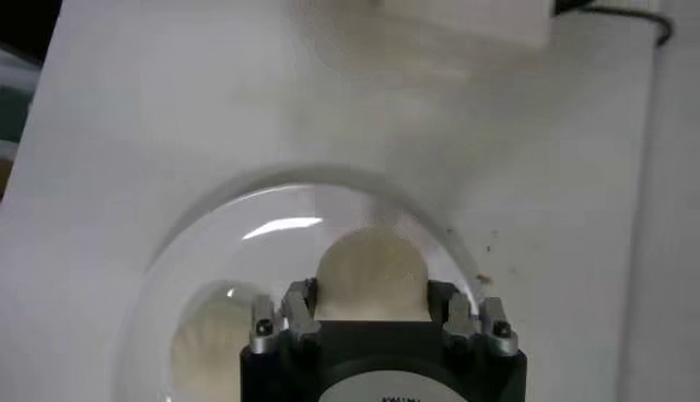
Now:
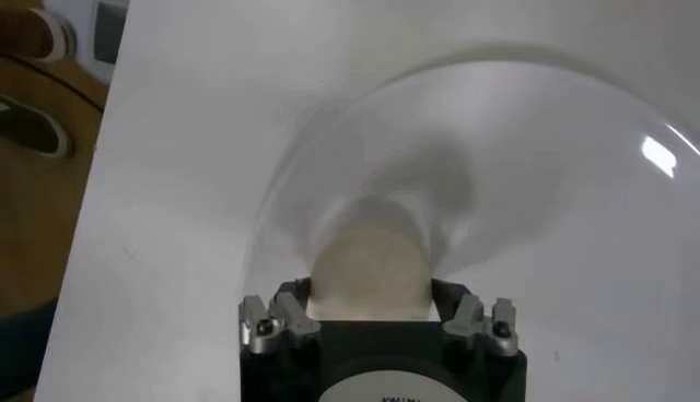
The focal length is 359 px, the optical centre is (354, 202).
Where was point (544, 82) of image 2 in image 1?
[332, 195]
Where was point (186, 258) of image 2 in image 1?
[69, 343]
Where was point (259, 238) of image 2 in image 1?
[129, 322]
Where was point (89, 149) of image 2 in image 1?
out of view
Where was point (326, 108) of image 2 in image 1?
[186, 215]
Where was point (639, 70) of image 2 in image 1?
[403, 179]
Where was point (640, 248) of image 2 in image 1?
hidden
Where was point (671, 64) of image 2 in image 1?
[422, 175]
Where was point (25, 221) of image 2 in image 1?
out of view
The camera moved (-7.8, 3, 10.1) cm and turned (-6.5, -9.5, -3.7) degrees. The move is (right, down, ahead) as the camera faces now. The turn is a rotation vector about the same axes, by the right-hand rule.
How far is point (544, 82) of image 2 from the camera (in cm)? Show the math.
Match in image 1: (332, 195)
Lens distortion: small
Corrected for the turn = (332, 195) rotated by (6.5, 9.5, 3.7) degrees = (394, 154)
Parallax in x = 394 - 544 = -150 px
Pixels from centre = 394 - 354 = 40 px
Depth = (focal length × move right - pixels from centre × move ahead) / parallax = (359 × (-7.8) - 40 × 10.1) / (-150) = (-2800.2 - 404) / (-150) = -3204.2 / (-150) = 21.4 cm
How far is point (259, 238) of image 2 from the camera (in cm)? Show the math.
Match in image 1: (129, 322)
Lens distortion: small
Corrected for the turn = (129, 322) rotated by (6.5, 9.5, 3.7) degrees = (204, 259)
Parallax in x = 204 - 259 = -55 px
Pixels from centre = 204 - 354 = -150 px
Depth = (focal length × move right - pixels from centre × move ahead) / parallax = (359 × (-7.8) - (-150) × 10.1) / (-55) = (-2800.2 - (-1515)) / (-55) = -1285.2 / (-55) = 23.4 cm
